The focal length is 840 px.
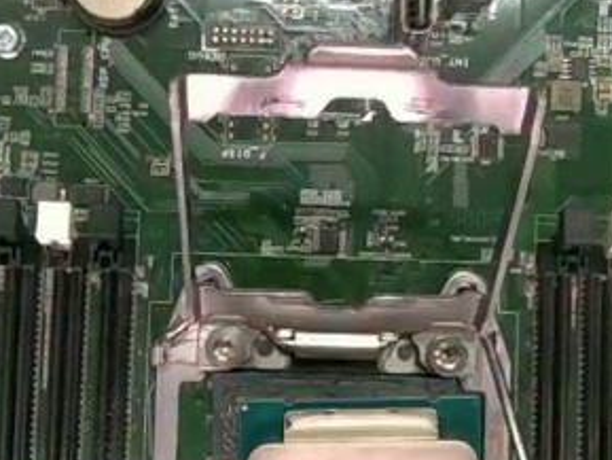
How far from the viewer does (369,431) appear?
0.528 feet

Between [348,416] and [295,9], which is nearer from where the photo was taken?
[348,416]

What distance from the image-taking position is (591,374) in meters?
0.182

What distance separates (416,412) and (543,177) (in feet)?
0.199

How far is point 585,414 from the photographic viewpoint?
182 millimetres

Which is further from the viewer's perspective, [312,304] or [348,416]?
[312,304]

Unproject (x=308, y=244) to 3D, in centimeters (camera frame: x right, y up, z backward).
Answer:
(0.1, -0.3, -18.4)

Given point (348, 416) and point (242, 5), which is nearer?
point (348, 416)

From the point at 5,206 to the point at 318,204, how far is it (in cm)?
6.5

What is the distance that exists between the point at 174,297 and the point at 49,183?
37 mm

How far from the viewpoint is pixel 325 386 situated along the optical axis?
0.165 meters

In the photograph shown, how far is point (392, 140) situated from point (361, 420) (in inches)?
2.40

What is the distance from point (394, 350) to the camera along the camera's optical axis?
17.7 cm

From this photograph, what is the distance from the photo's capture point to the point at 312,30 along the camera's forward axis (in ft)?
0.604

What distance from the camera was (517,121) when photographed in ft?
0.471

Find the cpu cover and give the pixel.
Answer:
(354, 77)

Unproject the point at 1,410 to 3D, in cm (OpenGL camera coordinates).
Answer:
(-6.5, -3.8, -18.0)

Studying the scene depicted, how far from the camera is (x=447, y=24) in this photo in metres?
0.185
